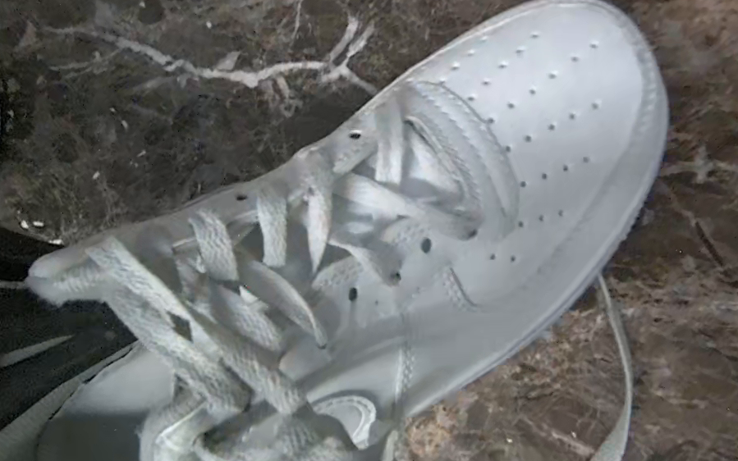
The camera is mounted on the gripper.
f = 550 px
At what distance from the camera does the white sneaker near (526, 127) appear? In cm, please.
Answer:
I'd estimate 17.2 centimeters.
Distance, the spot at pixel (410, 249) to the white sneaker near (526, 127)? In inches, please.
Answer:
Approximately 2.0 inches.
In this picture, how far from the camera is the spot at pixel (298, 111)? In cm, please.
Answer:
Around 26.0 centimeters.
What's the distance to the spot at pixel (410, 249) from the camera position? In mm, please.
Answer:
The camera is 163 millimeters from the spot at pixel (410, 249).
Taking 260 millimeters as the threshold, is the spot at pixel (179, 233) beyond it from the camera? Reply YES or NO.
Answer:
NO
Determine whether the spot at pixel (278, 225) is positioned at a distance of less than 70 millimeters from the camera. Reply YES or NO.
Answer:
NO
